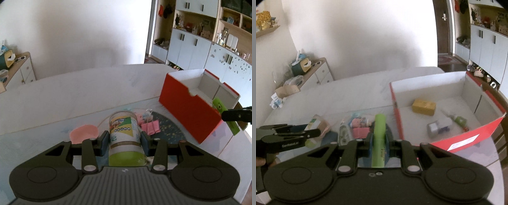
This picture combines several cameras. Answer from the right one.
estimated width of the yellow block @ (424, 106) = 4.4 cm.
the yellow block @ (424, 106) z distance from camera = 33.4 cm.
farthest of the wooden sideboard @ (315, 71) and the red box @ (460, 139) = The wooden sideboard.
camera-to-green marker @ (379, 139) distance = 13.2 cm.
